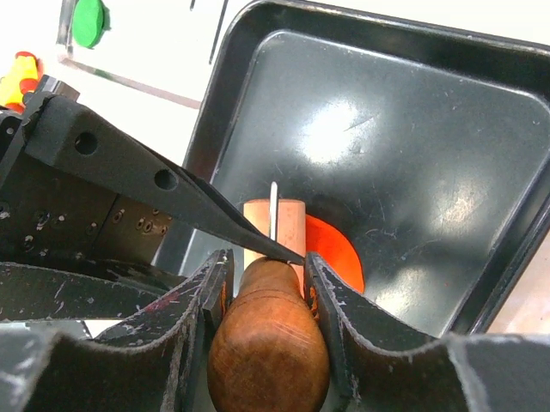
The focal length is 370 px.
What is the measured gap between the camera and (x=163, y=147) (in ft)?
1.176

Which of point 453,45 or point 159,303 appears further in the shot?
point 453,45

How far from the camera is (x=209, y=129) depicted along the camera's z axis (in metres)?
0.300

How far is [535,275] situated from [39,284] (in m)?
0.215

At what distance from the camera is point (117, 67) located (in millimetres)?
410

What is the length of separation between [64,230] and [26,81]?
492 mm

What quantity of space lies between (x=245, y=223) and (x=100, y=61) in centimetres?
36.9

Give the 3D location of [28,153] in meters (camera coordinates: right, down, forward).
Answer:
(-0.076, -0.016, 0.115)

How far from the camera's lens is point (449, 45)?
18.8 cm

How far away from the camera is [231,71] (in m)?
0.287

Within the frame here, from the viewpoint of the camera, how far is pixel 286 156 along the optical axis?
0.893 ft

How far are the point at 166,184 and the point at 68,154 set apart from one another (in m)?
0.038

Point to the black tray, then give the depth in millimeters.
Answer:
(447,129), 206 millimeters

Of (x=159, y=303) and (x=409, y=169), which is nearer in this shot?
(x=159, y=303)

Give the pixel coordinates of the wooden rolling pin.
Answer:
(271, 348)

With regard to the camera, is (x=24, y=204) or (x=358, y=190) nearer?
(x=24, y=204)

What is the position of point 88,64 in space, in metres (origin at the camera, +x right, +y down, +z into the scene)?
(-0.225, -0.171, 0.449)

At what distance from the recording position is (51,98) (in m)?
0.117

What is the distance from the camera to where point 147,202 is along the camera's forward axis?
0.464 ft
